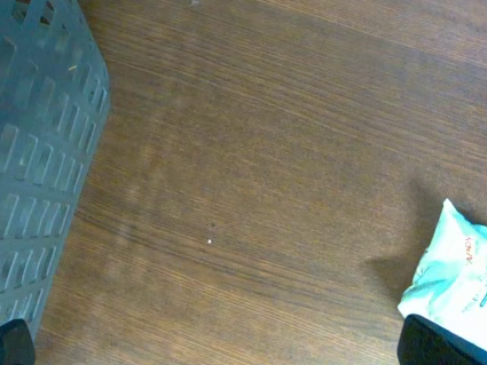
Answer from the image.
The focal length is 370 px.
| the crinkled green wipes packet at 468,267 left or right of hand | Right. |
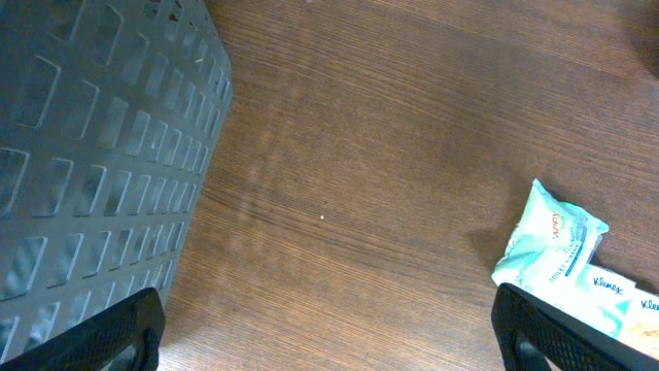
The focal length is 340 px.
| the crinkled green wipes packet at 557,235 left or right of hand | Right. |
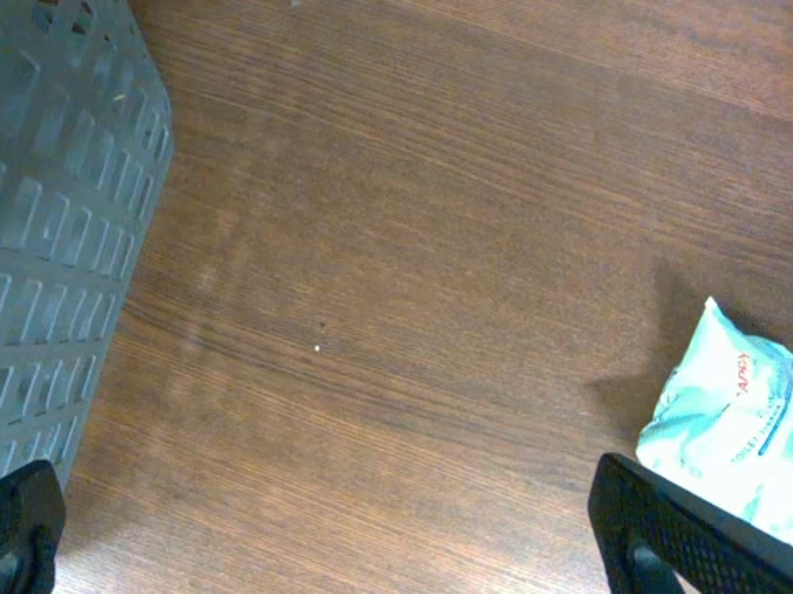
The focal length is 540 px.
| the Kleenex tissue pack at 727,444 left or right of hand | Right. |
